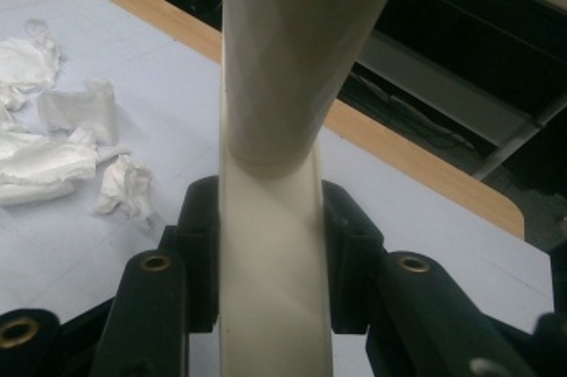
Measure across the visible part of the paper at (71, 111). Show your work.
Physical span ≈ 5.2 cm
Edges: (38, 111), (114, 111)
Span in pixels = 114 - 38 = 76 px
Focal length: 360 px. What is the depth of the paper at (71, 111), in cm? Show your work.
Distance = focal length * physical span / span in pixels = 360 * 5.2 / 76 = 24.6 cm
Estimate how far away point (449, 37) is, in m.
1.299
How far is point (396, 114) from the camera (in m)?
1.694
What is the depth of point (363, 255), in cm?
7.7
